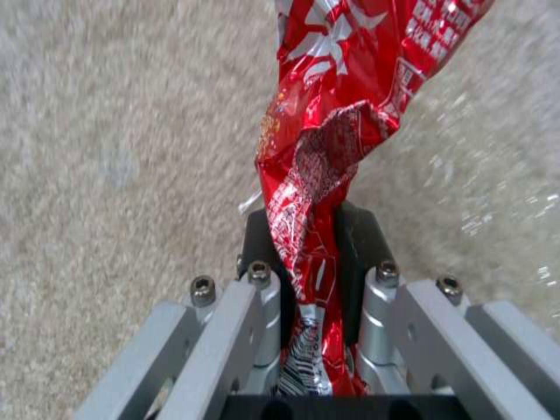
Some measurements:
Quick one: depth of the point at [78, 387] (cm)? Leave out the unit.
13.1

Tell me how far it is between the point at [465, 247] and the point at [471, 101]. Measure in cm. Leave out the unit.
5.3

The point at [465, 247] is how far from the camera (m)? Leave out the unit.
0.135

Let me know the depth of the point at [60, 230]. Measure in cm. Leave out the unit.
13.1

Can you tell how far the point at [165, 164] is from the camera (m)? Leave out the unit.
0.132

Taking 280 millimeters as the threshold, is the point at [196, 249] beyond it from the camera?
No.

